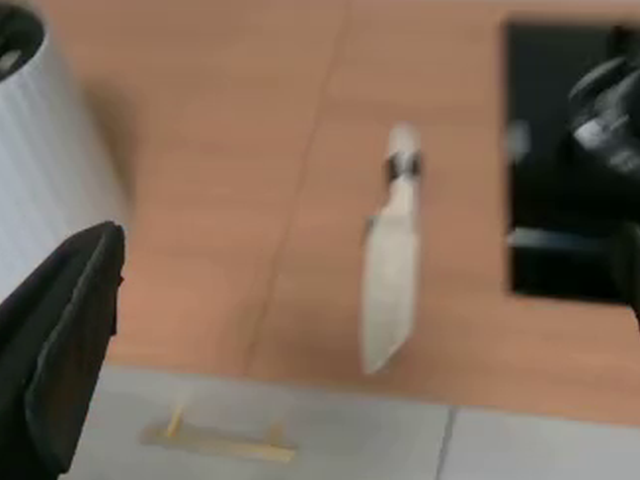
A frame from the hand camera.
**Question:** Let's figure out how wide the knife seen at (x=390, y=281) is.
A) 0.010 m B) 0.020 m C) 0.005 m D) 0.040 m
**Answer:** D)

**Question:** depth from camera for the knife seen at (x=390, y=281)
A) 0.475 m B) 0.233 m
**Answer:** A)

